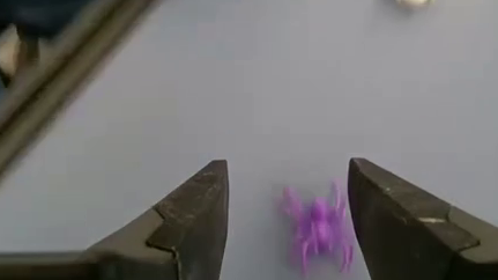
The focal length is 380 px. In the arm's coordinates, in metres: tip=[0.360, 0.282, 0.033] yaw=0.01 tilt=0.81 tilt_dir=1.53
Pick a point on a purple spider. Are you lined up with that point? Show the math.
Purple spider: at (314, 227)
Where the gripper would land if lowered straight down: (273, 207)
Offset right in the picture ≈ 0.015 m
Offset up in the picture ≈ -0.007 m
Picture right, in the arm's axes = (cos(yaw), sin(yaw)) = (cos(0.01), sin(0.01)) = (1.000, 0.010)
Picture up, in the arm's axes = (-sin(yaw), cos(yaw)) = (-0.010, 1.000)
Move = offset right × picture right + offset up × picture up = 0.015 × (1.000, 0.010) + (-0.007) × (-0.010, 1.000) = (0.015, -0.007) m
Target = tip + move = (0.360, 0.282) + (0.015, -0.007) = (0.375, 0.275) m
Length of the move = √(0.015² + (-0.007)²) = 0.017 m
Lined up (within 0.02 m)? 0.017 < 0.02, so yes
